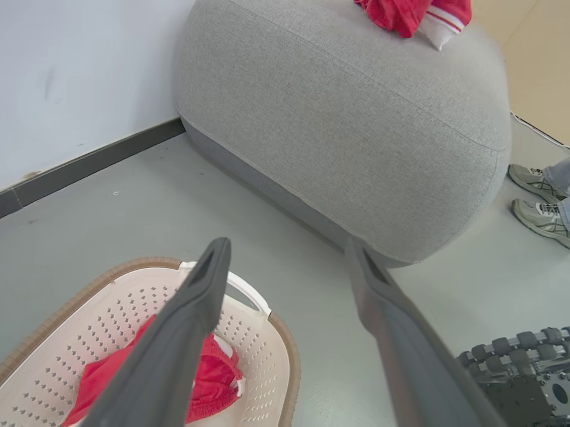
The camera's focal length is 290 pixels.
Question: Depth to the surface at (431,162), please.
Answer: Approx. 365 mm.

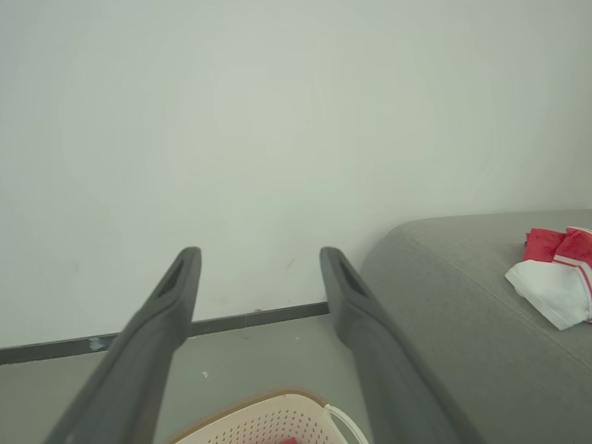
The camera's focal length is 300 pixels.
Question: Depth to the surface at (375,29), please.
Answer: Approx. 522 mm.

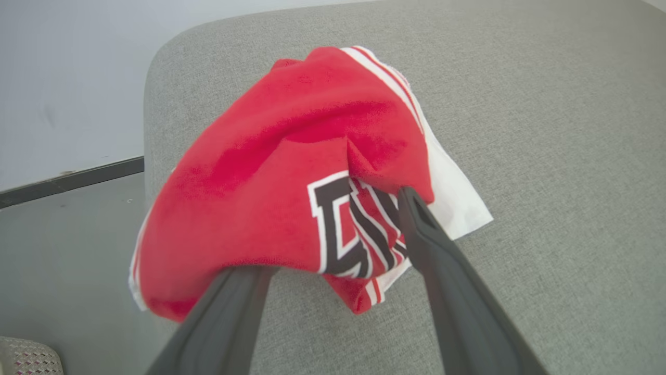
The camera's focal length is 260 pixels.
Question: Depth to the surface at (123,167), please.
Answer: Approx. 483 mm.

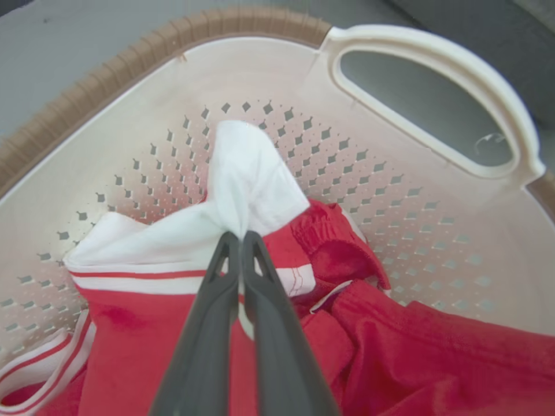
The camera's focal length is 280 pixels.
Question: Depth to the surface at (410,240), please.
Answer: Approx. 179 mm.

